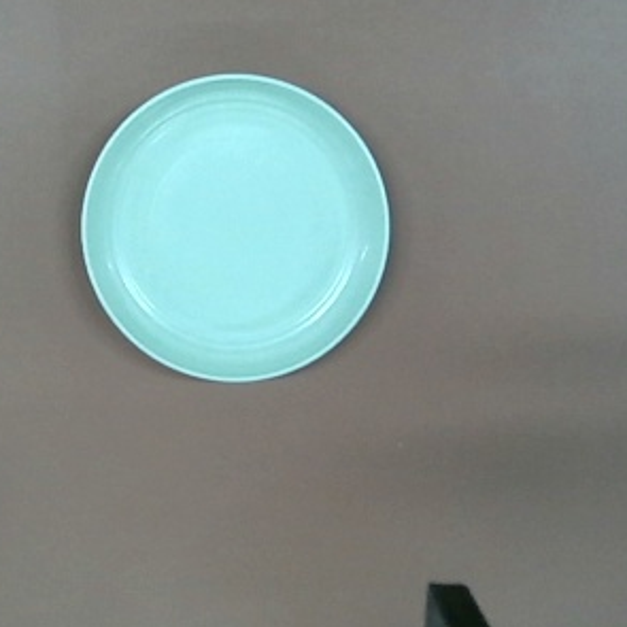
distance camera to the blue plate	0.551 metres
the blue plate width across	0.199 metres
